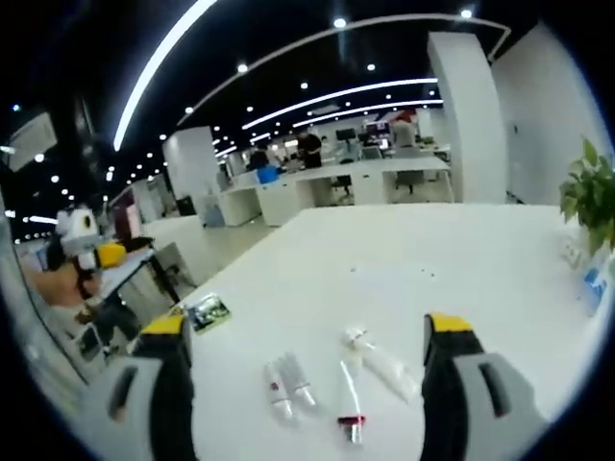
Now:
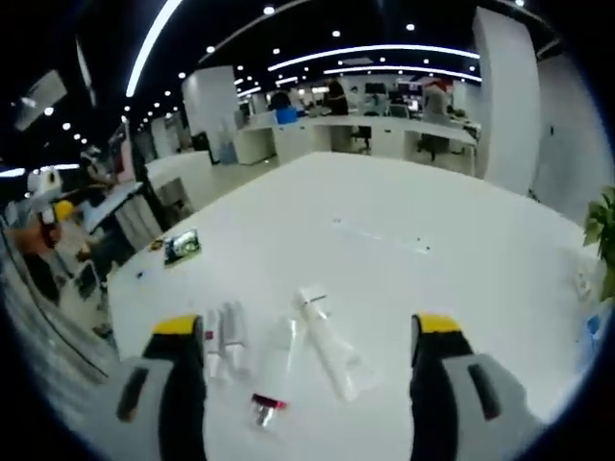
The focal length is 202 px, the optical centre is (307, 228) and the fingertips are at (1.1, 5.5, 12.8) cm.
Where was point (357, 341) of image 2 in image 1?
[403, 357]
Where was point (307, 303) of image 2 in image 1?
[353, 339]
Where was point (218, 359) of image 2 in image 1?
[289, 403]
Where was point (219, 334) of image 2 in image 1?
[284, 384]
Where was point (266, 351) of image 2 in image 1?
[339, 383]
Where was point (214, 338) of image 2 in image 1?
[280, 388]
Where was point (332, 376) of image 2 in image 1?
[393, 388]
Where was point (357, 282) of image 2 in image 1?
[388, 315]
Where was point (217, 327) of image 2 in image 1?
[280, 379]
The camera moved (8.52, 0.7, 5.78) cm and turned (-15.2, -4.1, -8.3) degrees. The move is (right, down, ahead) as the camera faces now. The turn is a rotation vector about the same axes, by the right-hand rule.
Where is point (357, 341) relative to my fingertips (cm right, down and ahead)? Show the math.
Same point in image 1: (403, 357)
Lens distortion: too large to triangulate
Depth ≈ 24.3 cm
Right of the camera ≈ 6.9 cm
Down from the camera ≈ 15.8 cm
From the fingertips = (right, down, depth) − fingertips = (6.9, 15.8, 24.3) − (1.1, 5.5, 12.8) = (5.8, 10.3, 11.5) cm
Between the fingers? no
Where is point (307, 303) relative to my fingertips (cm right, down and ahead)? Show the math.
Same point in image 1: (353, 339)
Lens distortion: too large to triangulate
Depth ≈ 28.4 cm
Right of the camera ≈ -0.1 cm
Down from the camera ≈ 11.0 cm
From the fingertips = (right, down, depth) − fingertips = (-0.1, 11.0, 28.4) − (1.1, 5.5, 12.8) = (-1.2, 5.5, 15.6) cm
Between the fingers? no
